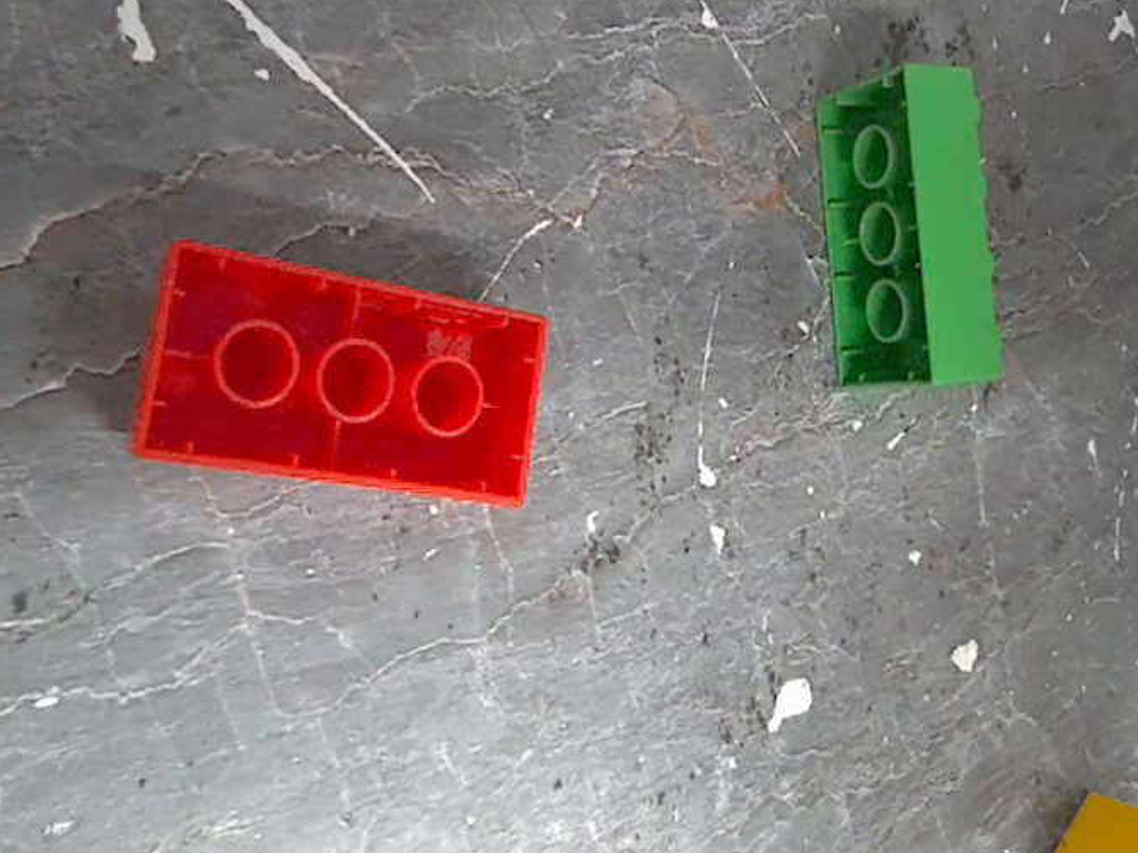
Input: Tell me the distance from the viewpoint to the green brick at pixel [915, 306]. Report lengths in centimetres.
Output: 24.3cm
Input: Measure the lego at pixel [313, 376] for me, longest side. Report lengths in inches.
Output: 2.5in
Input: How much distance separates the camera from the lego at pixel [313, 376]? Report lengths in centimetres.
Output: 18.6cm
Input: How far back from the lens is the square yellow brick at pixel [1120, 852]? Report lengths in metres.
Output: 0.268m
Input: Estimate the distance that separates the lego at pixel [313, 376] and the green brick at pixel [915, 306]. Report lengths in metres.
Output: 0.126m
